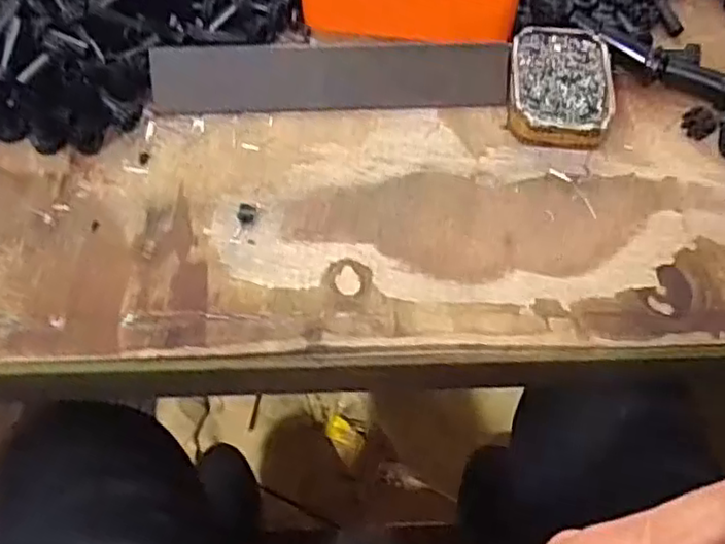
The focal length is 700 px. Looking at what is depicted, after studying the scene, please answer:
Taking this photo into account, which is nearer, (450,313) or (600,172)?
(450,313)

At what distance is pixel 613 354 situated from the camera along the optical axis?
0.354 meters

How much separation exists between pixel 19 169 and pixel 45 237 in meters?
0.053

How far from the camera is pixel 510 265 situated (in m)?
0.379

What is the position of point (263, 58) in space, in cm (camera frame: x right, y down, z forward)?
(-6.0, -12.9, 42.2)

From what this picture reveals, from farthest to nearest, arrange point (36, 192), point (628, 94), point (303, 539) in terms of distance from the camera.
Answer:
point (303, 539), point (628, 94), point (36, 192)

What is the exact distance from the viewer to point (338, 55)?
0.424 metres

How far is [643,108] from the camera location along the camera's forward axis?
43.9 centimetres

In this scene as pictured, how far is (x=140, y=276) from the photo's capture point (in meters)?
0.367

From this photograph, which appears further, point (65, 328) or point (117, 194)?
point (117, 194)

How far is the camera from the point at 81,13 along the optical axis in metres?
0.433

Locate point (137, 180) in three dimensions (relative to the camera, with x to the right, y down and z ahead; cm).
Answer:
(-12.8, -5.2, 40.1)

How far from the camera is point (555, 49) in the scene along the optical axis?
440 millimetres

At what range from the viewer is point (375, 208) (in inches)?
15.67

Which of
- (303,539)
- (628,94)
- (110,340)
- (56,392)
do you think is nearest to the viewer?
(110,340)

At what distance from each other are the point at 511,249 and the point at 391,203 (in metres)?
0.073

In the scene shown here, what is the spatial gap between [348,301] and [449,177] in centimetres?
10.4

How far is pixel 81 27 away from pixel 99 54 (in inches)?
1.14

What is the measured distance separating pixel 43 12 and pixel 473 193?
0.278 metres

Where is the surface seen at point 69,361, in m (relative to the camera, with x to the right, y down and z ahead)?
(-0.141, 0.043, 0.340)

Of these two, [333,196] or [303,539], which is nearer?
[333,196]

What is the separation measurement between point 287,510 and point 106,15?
2.405ft

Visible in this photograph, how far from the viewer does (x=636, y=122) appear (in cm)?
43.3
